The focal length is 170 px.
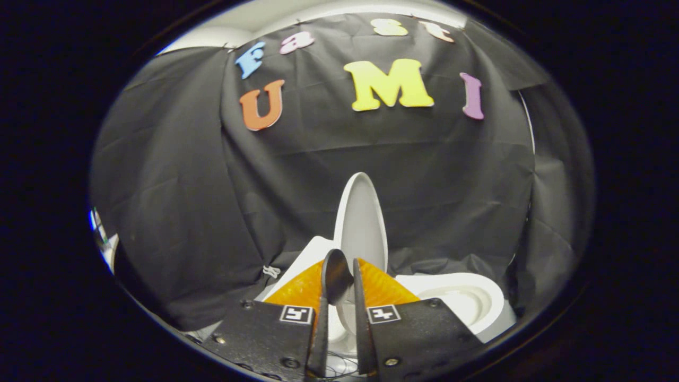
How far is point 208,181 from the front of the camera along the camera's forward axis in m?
0.863

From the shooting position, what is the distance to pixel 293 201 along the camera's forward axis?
3.408 ft

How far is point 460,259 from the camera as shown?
90.8 centimetres

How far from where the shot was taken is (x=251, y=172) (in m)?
1.026

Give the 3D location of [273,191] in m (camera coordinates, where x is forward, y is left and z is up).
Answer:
(1.020, 0.449, 0.013)

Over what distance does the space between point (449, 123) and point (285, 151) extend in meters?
0.911

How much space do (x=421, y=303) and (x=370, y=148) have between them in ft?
2.690

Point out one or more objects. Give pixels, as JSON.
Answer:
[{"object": "white bowl", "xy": [466, 300]}, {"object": "lid", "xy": [361, 222]}]

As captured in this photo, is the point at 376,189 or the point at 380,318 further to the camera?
the point at 376,189

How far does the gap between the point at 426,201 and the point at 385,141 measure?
439 millimetres

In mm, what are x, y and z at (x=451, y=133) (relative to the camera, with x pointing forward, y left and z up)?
(696, -545, 350)

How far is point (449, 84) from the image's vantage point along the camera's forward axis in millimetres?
567

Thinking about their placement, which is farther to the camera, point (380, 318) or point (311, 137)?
point (311, 137)

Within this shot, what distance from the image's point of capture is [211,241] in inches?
35.45

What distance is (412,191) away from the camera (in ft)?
2.857

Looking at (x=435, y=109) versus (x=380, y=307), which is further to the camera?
(x=435, y=109)

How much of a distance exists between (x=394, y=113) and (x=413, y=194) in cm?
49.6

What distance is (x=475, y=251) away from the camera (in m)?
0.840
